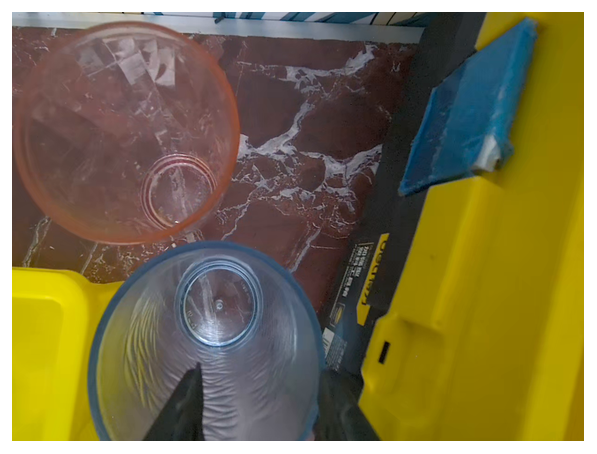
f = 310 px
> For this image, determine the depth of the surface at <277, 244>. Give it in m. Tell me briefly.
0.261 m or so.
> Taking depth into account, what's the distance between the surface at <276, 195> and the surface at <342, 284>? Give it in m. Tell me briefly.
Approximately 0.085 m.
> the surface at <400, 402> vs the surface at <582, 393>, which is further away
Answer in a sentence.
The surface at <400, 402> is further away.
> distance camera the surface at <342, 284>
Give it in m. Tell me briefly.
Maybe 0.238 m.
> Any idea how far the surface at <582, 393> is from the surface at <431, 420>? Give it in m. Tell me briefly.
About 0.039 m apart.
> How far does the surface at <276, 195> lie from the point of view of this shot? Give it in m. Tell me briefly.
About 0.264 m.
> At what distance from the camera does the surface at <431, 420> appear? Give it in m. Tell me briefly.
Depth: 0.109 m.
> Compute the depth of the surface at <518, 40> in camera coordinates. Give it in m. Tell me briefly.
About 0.133 m.
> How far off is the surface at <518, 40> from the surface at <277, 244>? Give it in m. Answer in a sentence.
I'd say 0.186 m.
